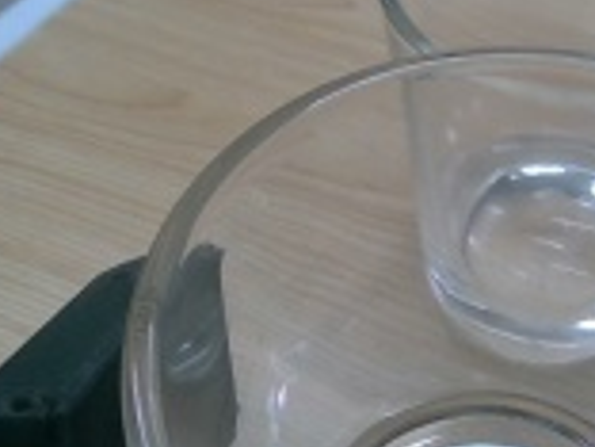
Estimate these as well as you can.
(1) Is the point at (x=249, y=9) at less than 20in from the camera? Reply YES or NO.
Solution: YES
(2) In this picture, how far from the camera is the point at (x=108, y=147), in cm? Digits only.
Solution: 25.0
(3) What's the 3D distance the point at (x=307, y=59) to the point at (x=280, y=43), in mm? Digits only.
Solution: 12
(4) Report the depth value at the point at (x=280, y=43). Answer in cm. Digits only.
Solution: 27.1
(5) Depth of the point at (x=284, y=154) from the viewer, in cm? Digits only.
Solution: 9.6
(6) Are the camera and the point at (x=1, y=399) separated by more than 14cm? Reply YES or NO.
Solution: NO
